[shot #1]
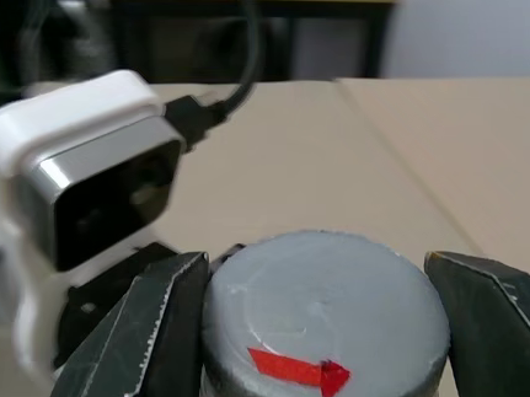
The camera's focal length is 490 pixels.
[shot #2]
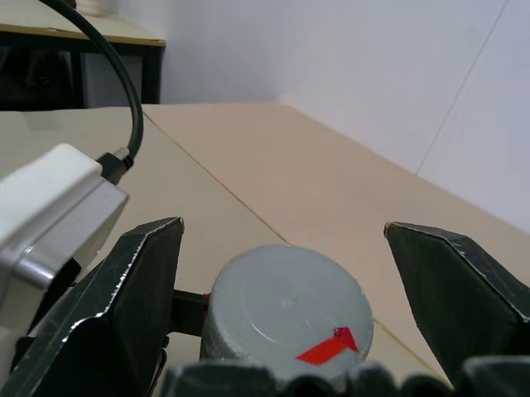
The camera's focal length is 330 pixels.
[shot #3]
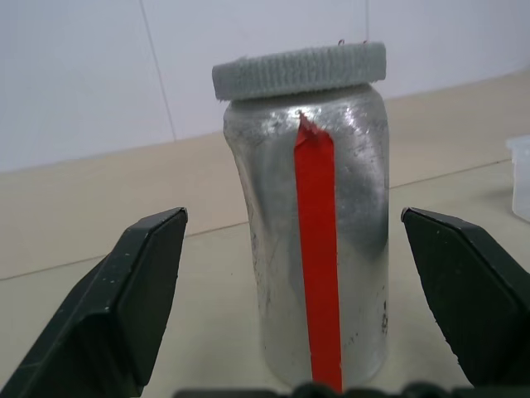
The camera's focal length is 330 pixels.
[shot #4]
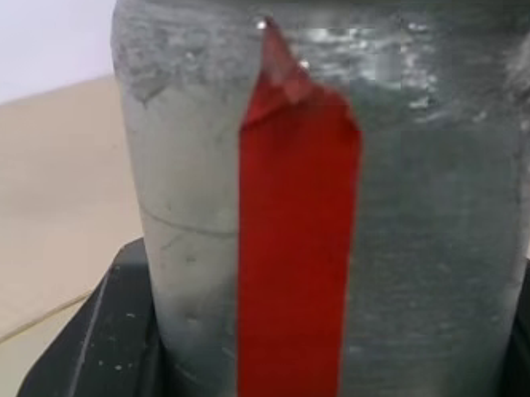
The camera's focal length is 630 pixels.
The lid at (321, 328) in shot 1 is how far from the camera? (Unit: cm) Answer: The camera is 8.2 centimeters from the lid at (321, 328) in shot 1.
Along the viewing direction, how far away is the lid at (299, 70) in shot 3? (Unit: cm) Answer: Depth: 7.7 centimeters.
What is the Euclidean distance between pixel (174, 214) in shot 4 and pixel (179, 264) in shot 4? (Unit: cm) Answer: Just about 0.5 centimeters.
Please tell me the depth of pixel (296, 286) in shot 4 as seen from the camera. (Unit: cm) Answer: Around 5.6 centimeters.
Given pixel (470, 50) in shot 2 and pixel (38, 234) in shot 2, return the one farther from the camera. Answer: Pixel (470, 50) in shot 2 is farther.
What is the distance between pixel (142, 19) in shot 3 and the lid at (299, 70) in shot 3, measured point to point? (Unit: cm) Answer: Best guess: 59.8 centimeters.
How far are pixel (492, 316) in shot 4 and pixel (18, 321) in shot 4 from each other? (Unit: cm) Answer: Estimated: 26.1 centimeters.
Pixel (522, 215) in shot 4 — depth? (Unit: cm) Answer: Looks like 6.0 centimeters.
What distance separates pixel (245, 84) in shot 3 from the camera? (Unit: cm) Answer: Around 8.1 centimeters.
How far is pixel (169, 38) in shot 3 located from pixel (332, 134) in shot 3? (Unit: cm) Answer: Roughly 59.3 centimeters in a straight line.
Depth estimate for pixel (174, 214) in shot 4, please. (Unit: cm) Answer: Its depth is about 6.0 centimeters.
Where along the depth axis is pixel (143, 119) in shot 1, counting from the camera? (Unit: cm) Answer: 13.4 centimeters, roughly.
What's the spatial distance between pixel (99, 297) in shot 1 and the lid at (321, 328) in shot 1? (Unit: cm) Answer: 10.7 centimeters or so.
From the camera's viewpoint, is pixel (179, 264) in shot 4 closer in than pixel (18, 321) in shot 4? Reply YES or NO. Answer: YES.
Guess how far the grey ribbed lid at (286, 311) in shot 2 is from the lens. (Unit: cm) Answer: 8.6 centimeters or so.
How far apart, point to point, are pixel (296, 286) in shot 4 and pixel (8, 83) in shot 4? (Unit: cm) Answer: It's about 69.3 centimeters.
